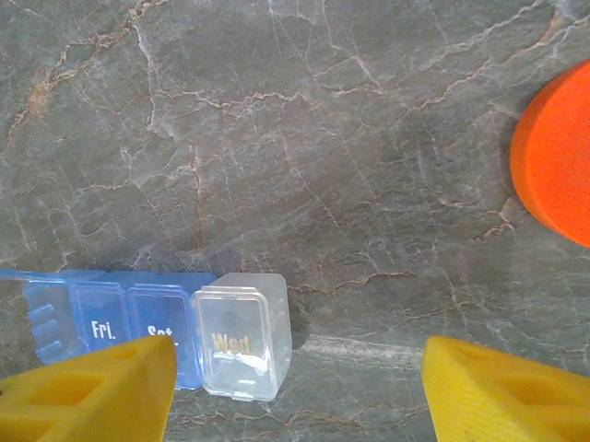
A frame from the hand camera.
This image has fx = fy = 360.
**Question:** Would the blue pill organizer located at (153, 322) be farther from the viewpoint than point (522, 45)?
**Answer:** yep

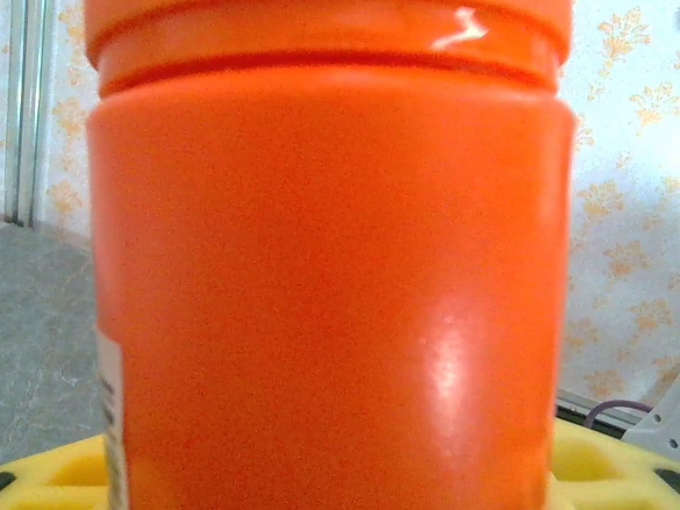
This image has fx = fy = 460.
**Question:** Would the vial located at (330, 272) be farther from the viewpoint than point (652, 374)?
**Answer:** nope

